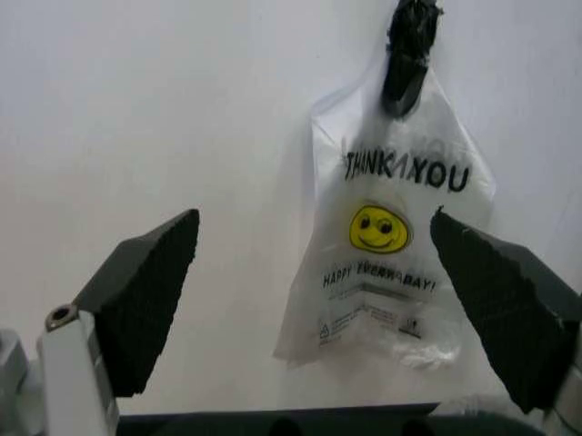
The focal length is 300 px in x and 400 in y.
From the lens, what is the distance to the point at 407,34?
1.350 ft

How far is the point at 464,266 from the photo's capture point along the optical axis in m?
0.103

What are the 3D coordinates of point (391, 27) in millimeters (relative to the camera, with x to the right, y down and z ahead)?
(147, -204, 420)

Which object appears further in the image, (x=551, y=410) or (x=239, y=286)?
(x=239, y=286)

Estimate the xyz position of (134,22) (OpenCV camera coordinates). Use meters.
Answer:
(-0.204, -0.195, 0.388)

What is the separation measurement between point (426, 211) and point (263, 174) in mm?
263

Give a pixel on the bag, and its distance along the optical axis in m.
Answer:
(391, 245), 0.491 m

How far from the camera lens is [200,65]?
1.357ft

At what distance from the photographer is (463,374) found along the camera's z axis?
639mm

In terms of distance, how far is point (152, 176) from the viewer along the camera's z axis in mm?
441

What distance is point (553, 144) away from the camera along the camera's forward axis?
0.530m

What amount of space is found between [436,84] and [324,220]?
0.232m

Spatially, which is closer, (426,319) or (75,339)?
(75,339)

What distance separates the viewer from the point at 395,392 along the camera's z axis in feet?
2.056

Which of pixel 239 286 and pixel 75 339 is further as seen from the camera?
pixel 239 286

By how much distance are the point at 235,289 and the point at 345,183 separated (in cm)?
23.5

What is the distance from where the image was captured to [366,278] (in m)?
0.513

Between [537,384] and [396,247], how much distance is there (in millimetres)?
429
